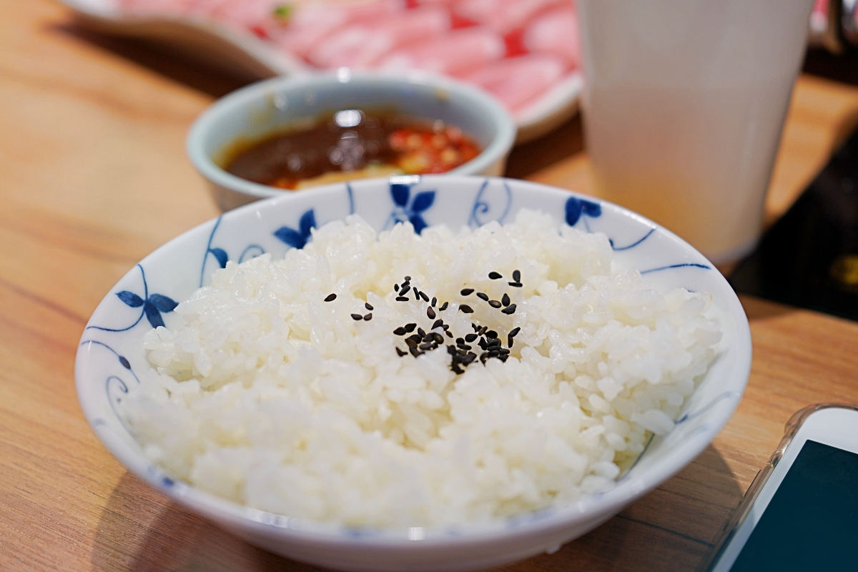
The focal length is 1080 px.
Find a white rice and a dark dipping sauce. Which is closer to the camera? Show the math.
White rice: pixel (419, 417), depth ≈ 19.8 cm
Dark dipping sauce: pixel (351, 150), depth ≈ 31.3 cm
Compare the depths: 19.8 < 31.3
Answer: white rice
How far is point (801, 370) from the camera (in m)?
0.250
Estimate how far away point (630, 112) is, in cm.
27.9
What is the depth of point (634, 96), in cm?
27.5
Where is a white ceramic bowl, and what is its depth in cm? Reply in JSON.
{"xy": [334, 97], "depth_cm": 32.9}
